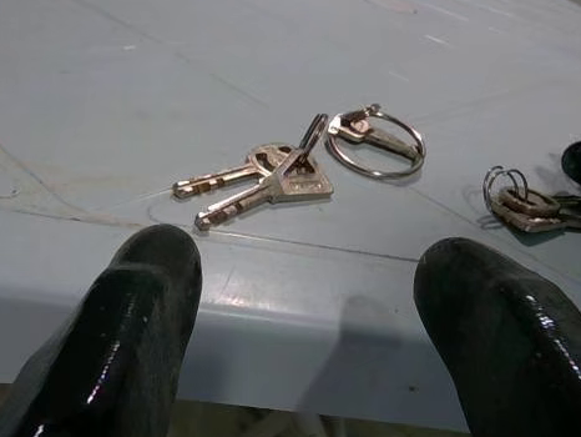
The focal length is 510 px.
Point (x=532, y=100) appears at a camera distance of 317mm.
In camera coordinates, point (x=228, y=104) has a depth of 208mm.
The camera sees point (x=148, y=29) at a depth of 258mm.
In the comparison between point (x=170, y=117) and point (x=304, y=45), the closer to the camera is point (x=170, y=117).
From the look of it, point (x=72, y=76) is 197mm from the camera.
The actual distance between point (x=72, y=76) and point (x=148, y=29) is close to 75mm.
Seen from the camera, point (x=494, y=320) lies at a depth of 77mm.
A string stretched from point (x=304, y=45) to point (x=494, y=320) would measure 251mm.
